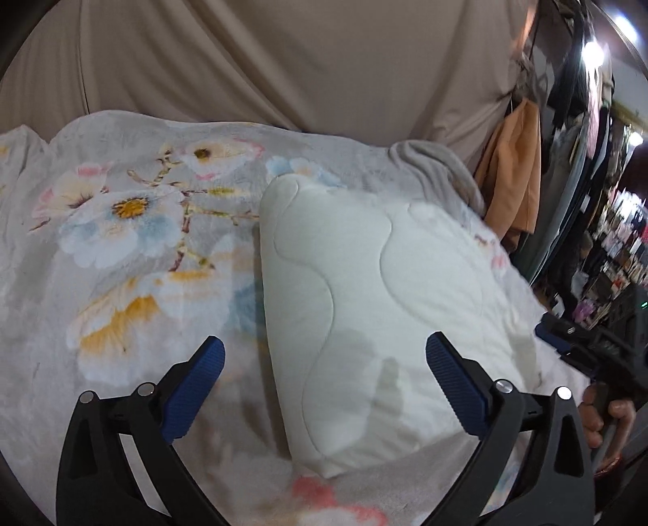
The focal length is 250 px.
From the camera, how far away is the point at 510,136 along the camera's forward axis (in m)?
0.55

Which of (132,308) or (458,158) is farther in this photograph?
(458,158)

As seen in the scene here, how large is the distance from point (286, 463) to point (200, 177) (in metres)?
0.43

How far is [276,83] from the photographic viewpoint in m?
0.47

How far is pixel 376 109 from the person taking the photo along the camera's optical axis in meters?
0.59

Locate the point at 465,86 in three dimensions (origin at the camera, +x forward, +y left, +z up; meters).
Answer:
(0.510, -0.424, 0.527)

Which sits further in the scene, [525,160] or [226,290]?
[525,160]

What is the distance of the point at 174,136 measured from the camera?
439mm

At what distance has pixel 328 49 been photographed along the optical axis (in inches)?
16.39

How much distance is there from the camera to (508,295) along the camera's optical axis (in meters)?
0.40

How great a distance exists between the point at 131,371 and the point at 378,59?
73.9 cm

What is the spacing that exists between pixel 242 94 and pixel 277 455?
65.1 cm

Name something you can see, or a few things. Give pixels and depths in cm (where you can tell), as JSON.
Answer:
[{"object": "orange garment", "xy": [514, 170], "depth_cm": 54.7}, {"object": "cream quilted garment", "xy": [381, 307]}, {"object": "grey floral blanket", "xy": [121, 251], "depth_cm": 23.0}, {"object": "beige curtain", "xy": [283, 60], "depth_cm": 41.9}]

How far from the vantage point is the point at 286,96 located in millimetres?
505

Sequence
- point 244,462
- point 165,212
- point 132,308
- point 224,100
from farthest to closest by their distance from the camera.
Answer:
point 224,100, point 165,212, point 132,308, point 244,462

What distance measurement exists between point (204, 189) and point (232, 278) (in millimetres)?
201

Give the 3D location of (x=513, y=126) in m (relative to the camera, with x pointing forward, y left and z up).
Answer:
(0.535, -0.613, 0.442)

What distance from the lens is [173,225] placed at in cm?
29.2
